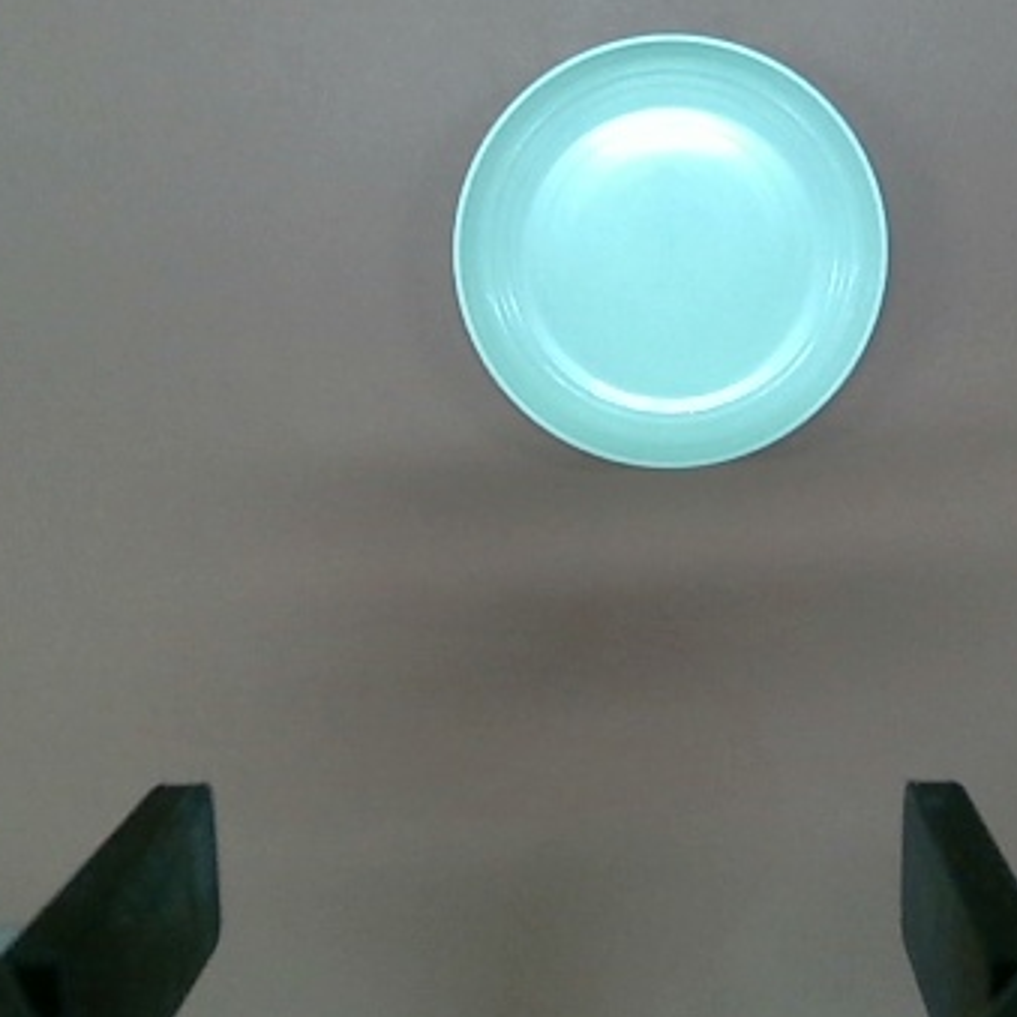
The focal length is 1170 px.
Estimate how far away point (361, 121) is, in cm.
54.8
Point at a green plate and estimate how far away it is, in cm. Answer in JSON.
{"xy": [670, 226], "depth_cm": 55.0}
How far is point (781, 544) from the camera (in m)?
0.577
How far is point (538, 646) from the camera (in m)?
0.586
